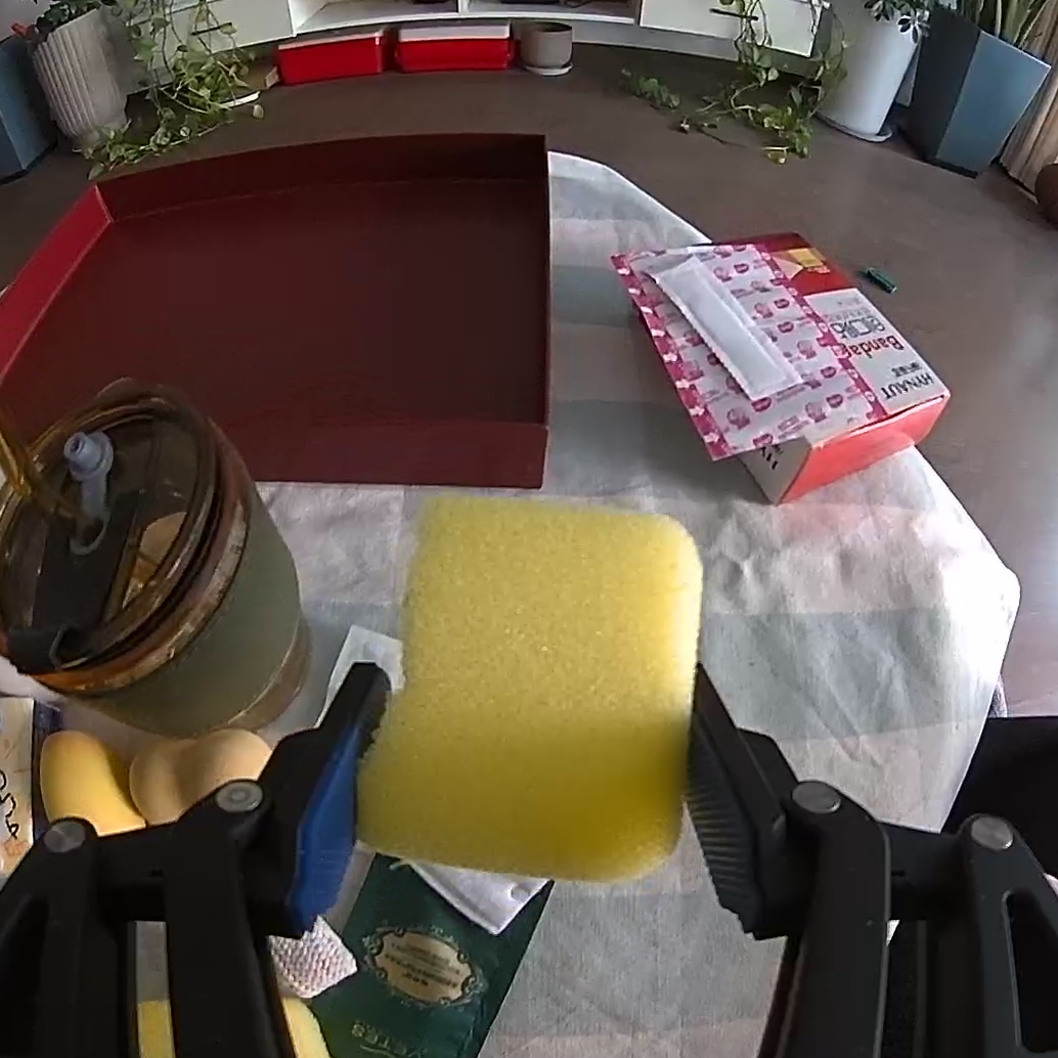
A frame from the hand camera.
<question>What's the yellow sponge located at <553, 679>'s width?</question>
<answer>The width of the yellow sponge located at <553, 679> is 47 mm.</answer>
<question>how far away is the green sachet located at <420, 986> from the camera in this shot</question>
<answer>The distance from the camera to the green sachet located at <420, 986> is 161 mm.</answer>
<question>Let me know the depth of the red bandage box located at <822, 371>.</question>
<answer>The red bandage box located at <822, 371> is at a depth of 242 mm.</answer>
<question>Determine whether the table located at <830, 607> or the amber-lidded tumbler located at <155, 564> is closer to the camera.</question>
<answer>Depth-wise, of the table located at <830, 607> and the amber-lidded tumbler located at <155, 564>, the nearer is the amber-lidded tumbler.</answer>
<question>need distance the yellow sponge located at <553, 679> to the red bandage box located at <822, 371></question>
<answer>The real-world distance between the yellow sponge located at <553, 679> and the red bandage box located at <822, 371> is approximately 210 mm.</answer>
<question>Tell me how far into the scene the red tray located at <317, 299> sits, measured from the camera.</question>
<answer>From the lens, the red tray located at <317, 299> is about 323 mm away.</answer>
